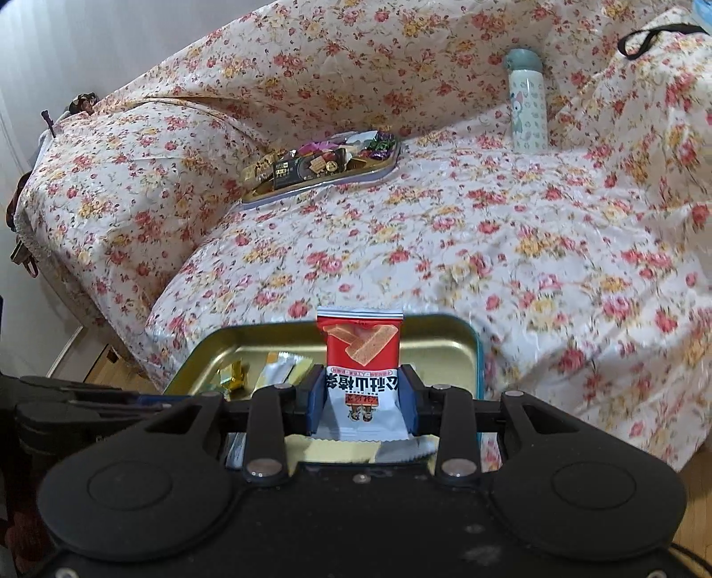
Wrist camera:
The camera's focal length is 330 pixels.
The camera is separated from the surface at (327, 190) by 0.537 m.
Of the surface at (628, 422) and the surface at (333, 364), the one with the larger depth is the surface at (628, 422).
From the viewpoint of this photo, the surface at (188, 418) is 0.076 m away.
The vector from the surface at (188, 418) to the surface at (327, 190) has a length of 0.504 m.
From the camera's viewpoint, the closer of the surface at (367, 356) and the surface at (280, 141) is the surface at (367, 356).
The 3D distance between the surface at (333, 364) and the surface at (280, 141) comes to 0.695 m.
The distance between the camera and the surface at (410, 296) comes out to 0.306 m.
